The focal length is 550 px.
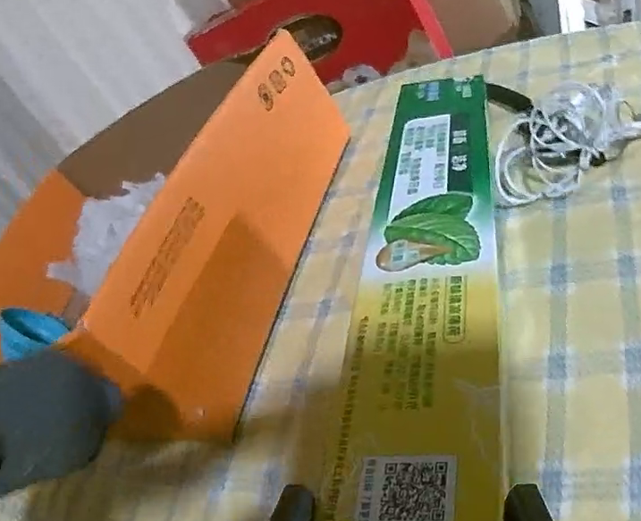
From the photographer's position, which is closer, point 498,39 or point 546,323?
point 546,323

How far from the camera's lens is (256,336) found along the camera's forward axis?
0.28 meters

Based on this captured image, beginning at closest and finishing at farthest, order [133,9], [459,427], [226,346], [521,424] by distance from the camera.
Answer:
[459,427] < [521,424] < [226,346] < [133,9]

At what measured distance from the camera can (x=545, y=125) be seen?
267 millimetres

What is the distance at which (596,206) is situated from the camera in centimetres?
23.1

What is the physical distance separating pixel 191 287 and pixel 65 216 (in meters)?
0.33

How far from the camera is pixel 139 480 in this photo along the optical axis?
0.869 ft

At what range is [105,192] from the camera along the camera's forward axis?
0.52 metres

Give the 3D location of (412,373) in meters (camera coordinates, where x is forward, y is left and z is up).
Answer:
(0.131, -0.022, -0.028)

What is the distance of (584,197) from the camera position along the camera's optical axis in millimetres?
239

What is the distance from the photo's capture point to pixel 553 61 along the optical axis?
1.108ft

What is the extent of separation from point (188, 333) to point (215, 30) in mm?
633

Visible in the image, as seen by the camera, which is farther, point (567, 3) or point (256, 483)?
point (567, 3)

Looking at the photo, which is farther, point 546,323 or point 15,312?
point 15,312

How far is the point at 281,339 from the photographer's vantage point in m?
0.28

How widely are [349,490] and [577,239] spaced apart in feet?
0.54

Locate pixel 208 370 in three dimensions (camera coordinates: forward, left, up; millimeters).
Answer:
(243, 51, -48)

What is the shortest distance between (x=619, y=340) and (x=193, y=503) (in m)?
0.20

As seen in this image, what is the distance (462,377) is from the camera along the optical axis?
0.411 ft

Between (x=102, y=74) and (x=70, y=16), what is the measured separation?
0.275 feet

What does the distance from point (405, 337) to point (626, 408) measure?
0.287 feet

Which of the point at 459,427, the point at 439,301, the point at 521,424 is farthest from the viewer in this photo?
the point at 521,424

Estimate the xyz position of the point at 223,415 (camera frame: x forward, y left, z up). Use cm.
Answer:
(24.6, 4.6, -7.0)
